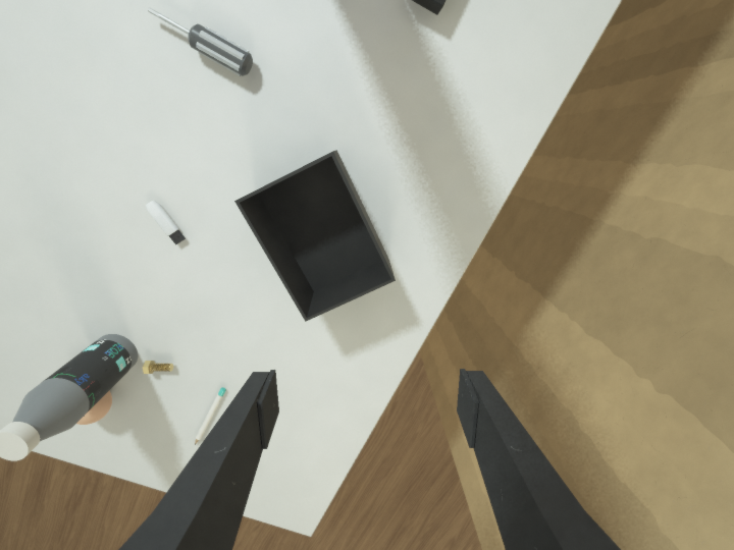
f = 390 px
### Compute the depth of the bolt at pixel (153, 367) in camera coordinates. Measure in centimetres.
about 46.7cm

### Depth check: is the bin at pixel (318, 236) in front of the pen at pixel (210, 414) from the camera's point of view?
yes

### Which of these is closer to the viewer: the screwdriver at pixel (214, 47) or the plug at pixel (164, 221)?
the screwdriver

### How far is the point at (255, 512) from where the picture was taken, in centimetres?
about 56.2cm

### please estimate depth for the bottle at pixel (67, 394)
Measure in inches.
about 14.4in

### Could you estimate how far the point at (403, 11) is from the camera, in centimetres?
about 36.6cm

